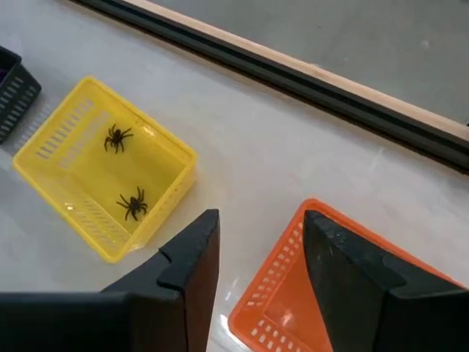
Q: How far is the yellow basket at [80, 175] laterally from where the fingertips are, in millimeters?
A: Left: 181 millimeters.
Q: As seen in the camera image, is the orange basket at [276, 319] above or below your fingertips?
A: Below.
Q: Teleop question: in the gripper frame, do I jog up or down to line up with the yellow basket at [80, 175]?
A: Down.
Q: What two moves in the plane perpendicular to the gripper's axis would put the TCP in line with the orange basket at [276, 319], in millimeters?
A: Right: 20 millimeters, down: 150 millimeters.
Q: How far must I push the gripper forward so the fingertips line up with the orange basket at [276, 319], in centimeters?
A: 11.3 centimeters.
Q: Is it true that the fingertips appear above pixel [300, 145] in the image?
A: No.
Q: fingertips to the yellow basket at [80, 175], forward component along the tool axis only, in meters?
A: 0.225 meters.
